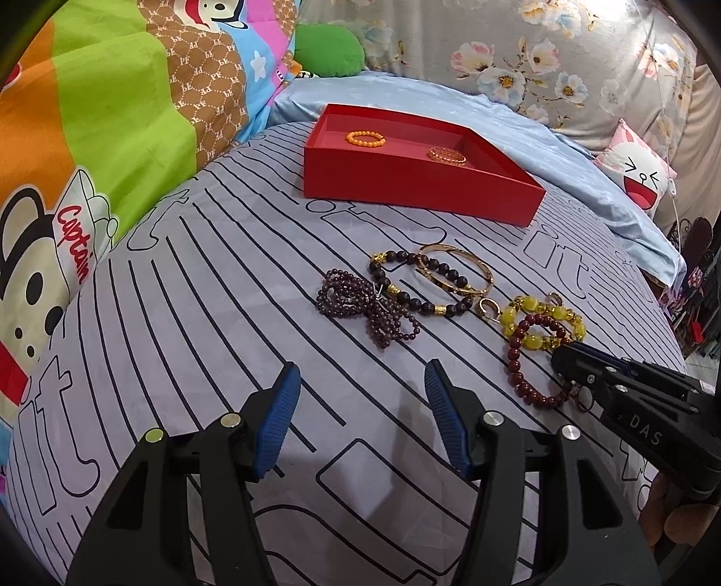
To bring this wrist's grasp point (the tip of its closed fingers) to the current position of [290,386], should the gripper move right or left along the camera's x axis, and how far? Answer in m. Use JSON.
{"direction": "left", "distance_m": 0.027}

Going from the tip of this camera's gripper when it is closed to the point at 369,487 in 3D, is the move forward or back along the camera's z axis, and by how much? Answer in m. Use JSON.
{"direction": "back", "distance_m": 0.035}

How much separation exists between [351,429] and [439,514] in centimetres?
5.7

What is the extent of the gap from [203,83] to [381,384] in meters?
0.393

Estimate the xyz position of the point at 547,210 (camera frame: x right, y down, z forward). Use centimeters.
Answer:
(26.2, -11.6, 31.1)

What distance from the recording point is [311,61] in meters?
0.695

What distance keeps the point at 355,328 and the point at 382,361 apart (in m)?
0.024

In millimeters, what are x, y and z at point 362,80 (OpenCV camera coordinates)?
(7, -710, 732)

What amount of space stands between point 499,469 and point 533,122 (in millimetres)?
1268

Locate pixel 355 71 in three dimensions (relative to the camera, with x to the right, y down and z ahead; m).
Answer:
(-0.019, -0.854, 0.820)

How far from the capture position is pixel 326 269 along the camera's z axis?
17.7 cm

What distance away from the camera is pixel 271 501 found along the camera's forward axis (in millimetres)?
86

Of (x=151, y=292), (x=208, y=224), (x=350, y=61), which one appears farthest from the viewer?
(x=350, y=61)

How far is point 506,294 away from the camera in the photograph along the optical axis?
0.606 ft

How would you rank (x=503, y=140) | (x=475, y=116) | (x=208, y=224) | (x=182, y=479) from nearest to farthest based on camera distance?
(x=182, y=479), (x=208, y=224), (x=503, y=140), (x=475, y=116)

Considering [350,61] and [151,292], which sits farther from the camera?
[350,61]

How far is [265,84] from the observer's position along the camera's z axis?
14.62 inches

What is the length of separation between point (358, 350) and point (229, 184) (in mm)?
212

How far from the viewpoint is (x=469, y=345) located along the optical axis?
15.2 centimetres

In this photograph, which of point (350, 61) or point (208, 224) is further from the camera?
point (350, 61)

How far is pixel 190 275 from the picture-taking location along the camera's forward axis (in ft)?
0.516

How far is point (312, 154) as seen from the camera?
0.655 feet

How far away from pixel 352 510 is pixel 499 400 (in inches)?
3.70

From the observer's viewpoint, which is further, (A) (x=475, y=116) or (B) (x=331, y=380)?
(A) (x=475, y=116)

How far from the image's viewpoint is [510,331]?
159 millimetres

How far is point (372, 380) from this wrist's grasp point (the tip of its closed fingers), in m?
0.010

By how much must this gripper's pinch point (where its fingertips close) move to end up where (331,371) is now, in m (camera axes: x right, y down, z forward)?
(-0.014, 0.004, 0.001)
